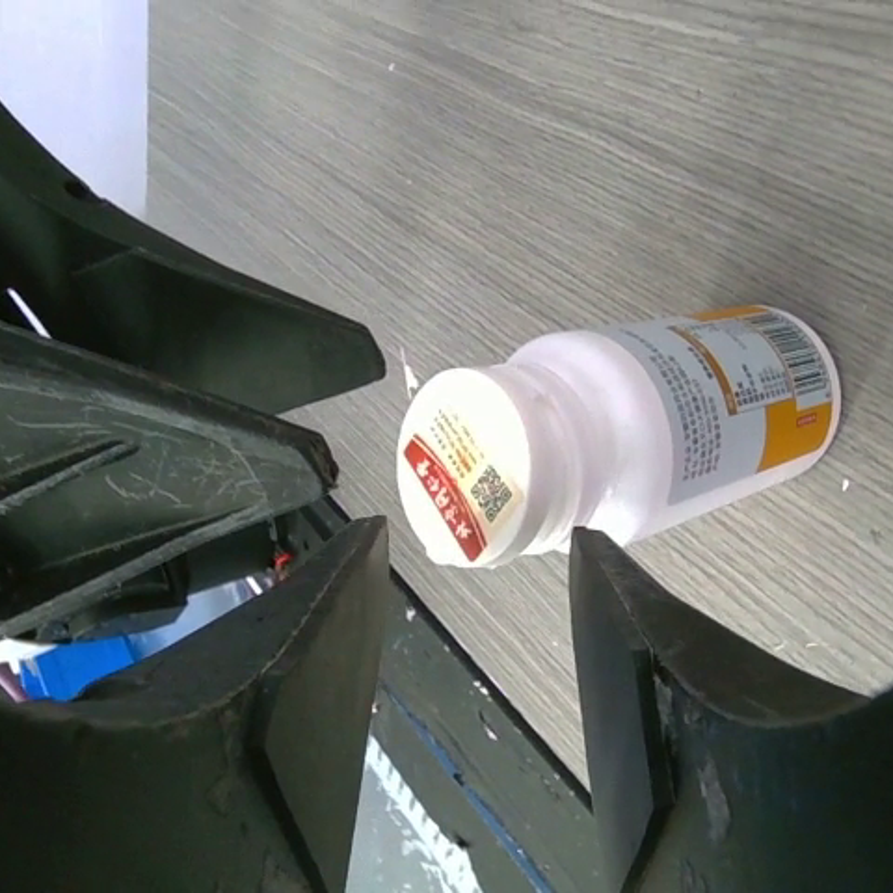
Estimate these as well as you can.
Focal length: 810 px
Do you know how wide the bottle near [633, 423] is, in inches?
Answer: roughly 1.8 inches
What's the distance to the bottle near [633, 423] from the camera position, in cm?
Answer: roughly 16.1 centimetres
